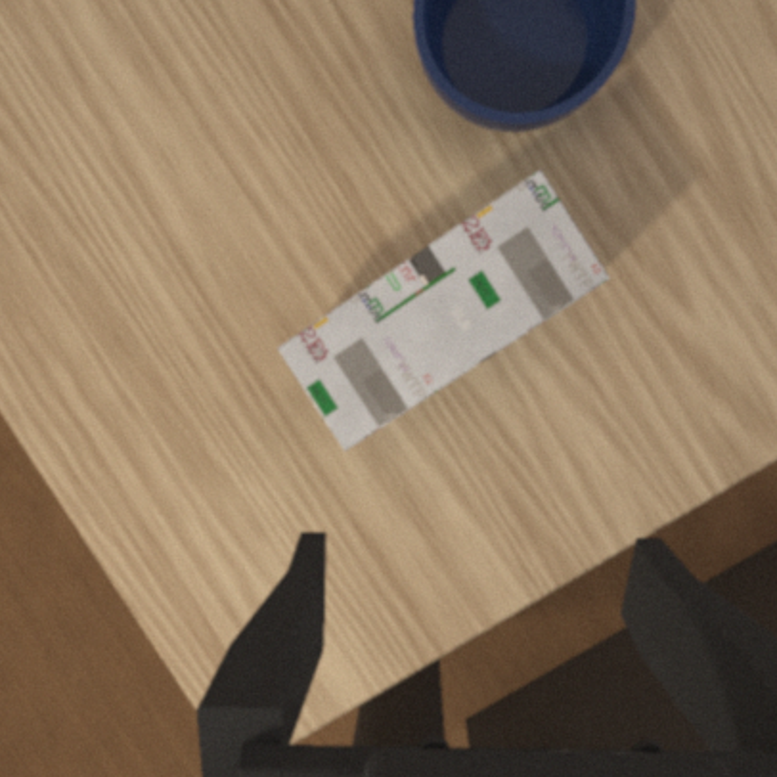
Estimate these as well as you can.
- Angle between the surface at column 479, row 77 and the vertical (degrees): 90°
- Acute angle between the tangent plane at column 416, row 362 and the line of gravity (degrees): 90°
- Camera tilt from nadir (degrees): 2°
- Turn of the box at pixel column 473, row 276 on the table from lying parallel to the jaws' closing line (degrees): 35°
